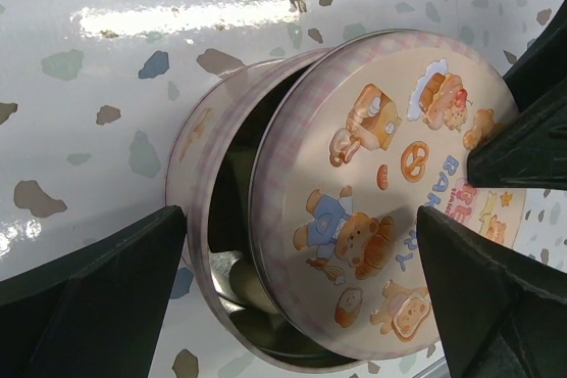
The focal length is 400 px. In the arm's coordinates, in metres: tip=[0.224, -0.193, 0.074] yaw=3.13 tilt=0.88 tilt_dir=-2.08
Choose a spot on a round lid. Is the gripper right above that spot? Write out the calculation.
Round lid: at (370, 139)
Where the gripper would land: (299, 214)
Error right in the picture ~ 0.020 m
Error up in the picture ~ 0.028 m
Picture right, in the arm's axes = (cos(yaw), sin(yaw)) = (cos(3.13), sin(3.13)) = (-1.000, 0.012)
Picture up, in the arm's axes = (-sin(yaw), cos(yaw)) = (-0.012, -1.000)
Move = error right * picture right + error up * picture up = 0.020 * (-1.000, 0.012) + 0.028 * (-0.012, -1.000) = (-0.020, -0.028) m
Target = tip + move = (0.224, -0.193) + (-0.020, -0.028) = (0.204, -0.221) m
Length of the move = sqrt((-0.020)**2 + (-0.028)**2) = 0.034 m
Lined up (within 0.02 m)? 0.034 >= 0.02, so no
